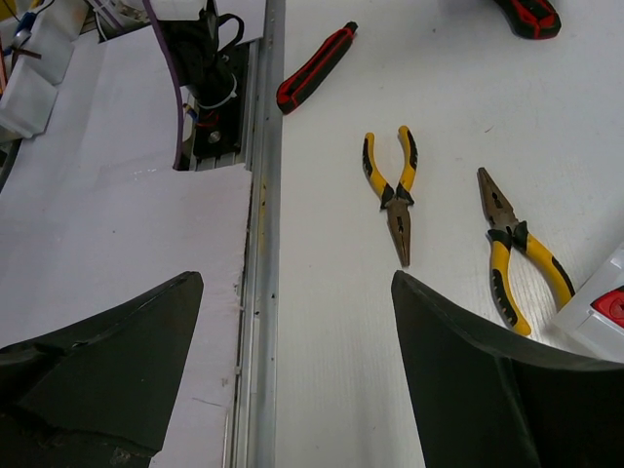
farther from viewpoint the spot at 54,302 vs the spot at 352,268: the spot at 54,302
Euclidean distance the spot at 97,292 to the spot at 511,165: 50.9 cm
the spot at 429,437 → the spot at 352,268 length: 28.4 cm
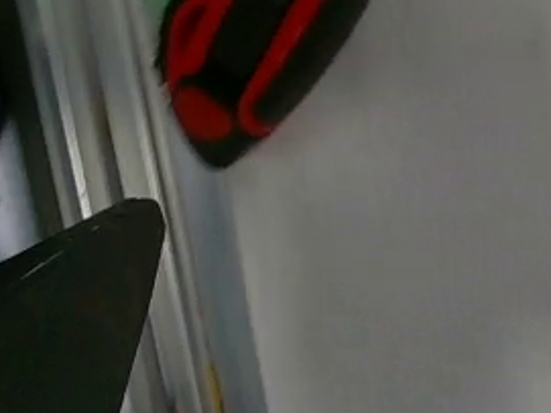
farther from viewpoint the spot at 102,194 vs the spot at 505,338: the spot at 102,194
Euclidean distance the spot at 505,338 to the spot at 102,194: 12.3 cm
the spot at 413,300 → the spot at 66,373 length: 10.5 cm
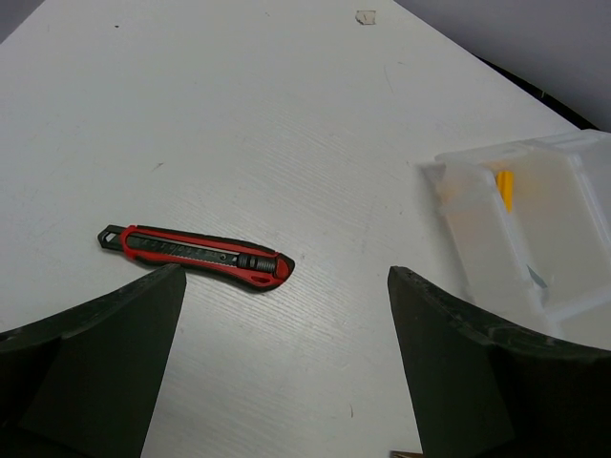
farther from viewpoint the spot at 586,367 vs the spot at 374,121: the spot at 374,121
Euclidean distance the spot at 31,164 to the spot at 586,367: 37.1 cm
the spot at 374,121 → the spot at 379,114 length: 1.3 cm
